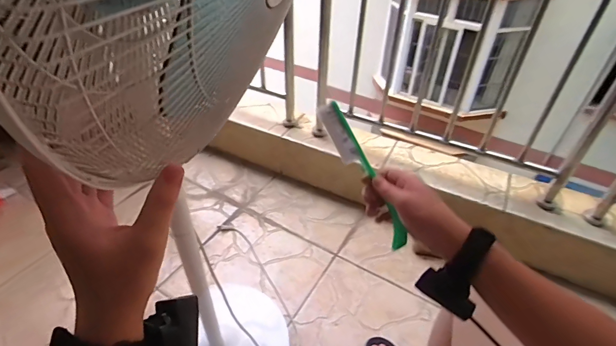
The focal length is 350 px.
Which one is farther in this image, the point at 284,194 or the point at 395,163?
the point at 284,194

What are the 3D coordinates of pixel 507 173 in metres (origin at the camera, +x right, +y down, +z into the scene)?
(0.772, 0.001, 1.367)

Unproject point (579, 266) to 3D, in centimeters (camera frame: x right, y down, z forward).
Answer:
(93.9, 32.3, 122.7)

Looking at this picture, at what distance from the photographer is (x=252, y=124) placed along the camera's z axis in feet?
5.24

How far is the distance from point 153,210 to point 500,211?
1.27 meters

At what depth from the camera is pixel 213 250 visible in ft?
4.33

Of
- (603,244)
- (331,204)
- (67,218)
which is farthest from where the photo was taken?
(331,204)

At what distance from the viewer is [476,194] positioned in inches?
50.90

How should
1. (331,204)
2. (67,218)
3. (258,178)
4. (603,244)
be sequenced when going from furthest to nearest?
(258,178)
(331,204)
(603,244)
(67,218)

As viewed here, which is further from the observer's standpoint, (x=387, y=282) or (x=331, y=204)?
(x=331, y=204)

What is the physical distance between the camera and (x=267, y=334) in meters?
1.06

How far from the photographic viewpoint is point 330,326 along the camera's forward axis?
1.11 m

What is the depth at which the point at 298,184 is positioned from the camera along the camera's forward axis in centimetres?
161.3

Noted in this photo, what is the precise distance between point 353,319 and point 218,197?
2.538ft

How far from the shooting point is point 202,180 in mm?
1654

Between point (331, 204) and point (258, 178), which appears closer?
point (331, 204)

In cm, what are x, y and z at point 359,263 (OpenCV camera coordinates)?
(18.6, 33.0, 129.0)

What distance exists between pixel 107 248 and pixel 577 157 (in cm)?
133.9

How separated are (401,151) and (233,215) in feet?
2.51

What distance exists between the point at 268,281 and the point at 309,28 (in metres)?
0.93

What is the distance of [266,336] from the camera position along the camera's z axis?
1053 millimetres

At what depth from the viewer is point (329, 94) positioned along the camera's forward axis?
1.46m

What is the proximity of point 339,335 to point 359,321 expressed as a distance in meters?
0.08
